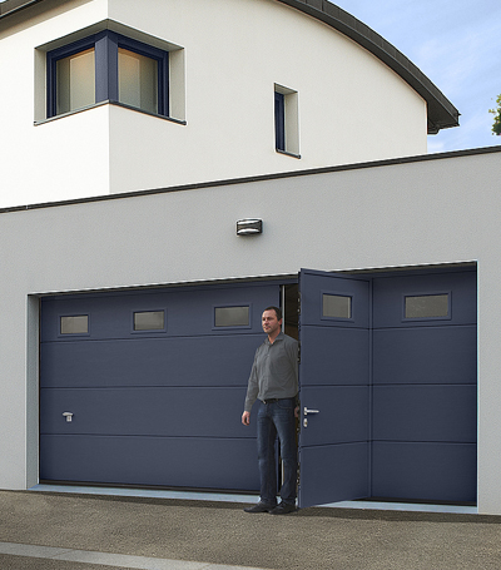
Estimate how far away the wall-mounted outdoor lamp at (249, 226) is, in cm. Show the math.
Edges: (236, 228), (262, 226)
Physical size: about 28.6 cm
Size in pixels = sqrt((262 - 236)^2 + (228 - 226)^2) = 26 px
Focal length: about 770 px
Depth = focal length * physical size / size in pixels = 770 * 28.6 / 26 = 847.0 cm
